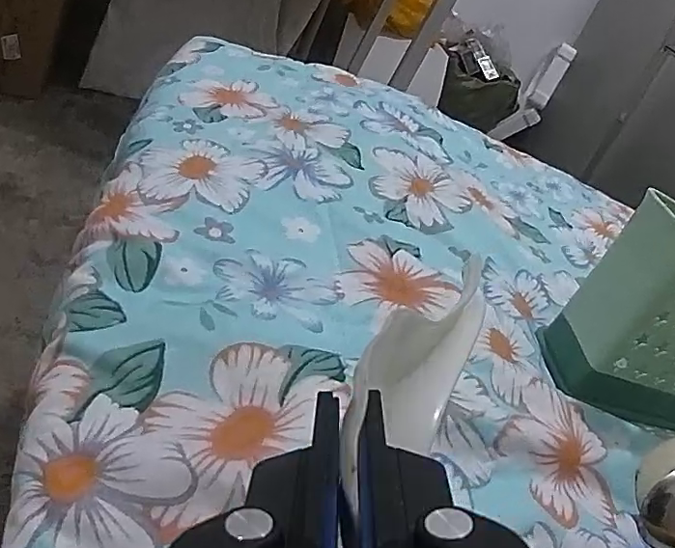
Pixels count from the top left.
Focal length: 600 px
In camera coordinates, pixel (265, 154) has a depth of 330 mm.
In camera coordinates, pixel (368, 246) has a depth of 291 mm.
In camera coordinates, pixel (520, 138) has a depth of 2408 mm.
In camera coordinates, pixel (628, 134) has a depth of 1881 mm.
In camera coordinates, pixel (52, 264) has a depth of 879 mm.
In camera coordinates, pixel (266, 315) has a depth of 225 mm.
